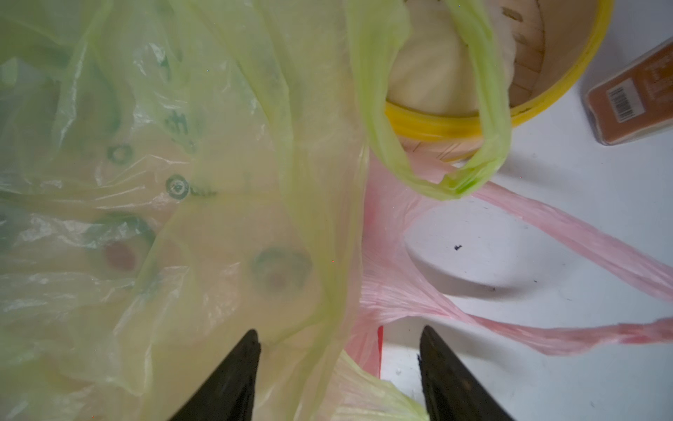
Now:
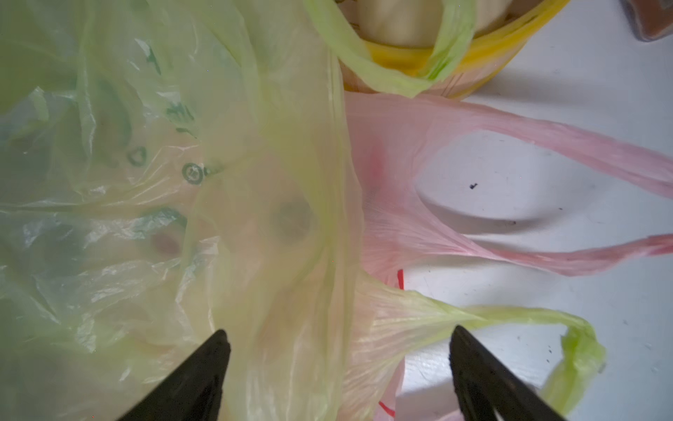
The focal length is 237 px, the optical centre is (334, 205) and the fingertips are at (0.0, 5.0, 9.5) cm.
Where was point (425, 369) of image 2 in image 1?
out of view
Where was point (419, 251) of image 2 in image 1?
[401, 308]
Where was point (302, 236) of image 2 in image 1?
[291, 290]
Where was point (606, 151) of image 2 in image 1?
[588, 238]
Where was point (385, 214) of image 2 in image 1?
[371, 265]
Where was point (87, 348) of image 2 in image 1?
out of view
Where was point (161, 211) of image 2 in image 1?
[125, 221]
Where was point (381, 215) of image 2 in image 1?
[368, 266]
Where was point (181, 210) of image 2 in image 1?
[150, 225]
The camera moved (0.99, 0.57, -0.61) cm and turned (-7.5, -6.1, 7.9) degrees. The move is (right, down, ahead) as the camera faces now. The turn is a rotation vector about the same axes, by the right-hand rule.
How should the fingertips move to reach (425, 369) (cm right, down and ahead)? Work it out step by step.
In image 1: out of view, so can't triangulate
Estimated depth: about 17.3 cm
Right of the camera: about 6.6 cm
Down from the camera: about 11.2 cm
From the fingertips = (right, down, depth) - fingertips = (6.6, 11.2, 17.3) - (0.0, 5.0, 9.5) = (6.6, 6.2, 7.8) cm
If I closed now, would that point be between the fingertips? no
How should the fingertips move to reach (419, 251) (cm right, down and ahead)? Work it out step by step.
In image 1: (401, 308)
Lens distortion: small
Without the rotation = (401, 308) rotated by (7.5, 6.1, -7.9) degrees = (437, 265)
Disparity in x = 437 - 419 = 18 px
Pixels from centre = 437 - 334 = 103 px
Depth = (focal length * move right - pixels from centre * move ahead) / disparity = (237 * 0.99 - 103 * (-0.61)) / 18 = (234.63 - (-62.83)) / 18 = 297.46 / 18 = 16.5 cm
Right of the camera: about 5.9 cm
Down from the camera: about 3.0 cm
From the fingertips = (right, down, depth) - fingertips = (5.9, 3.0, 16.5) - (0.0, 5.0, 9.5) = (5.9, -2.0, 7.0) cm
If I closed now, would that point be between the fingertips? no
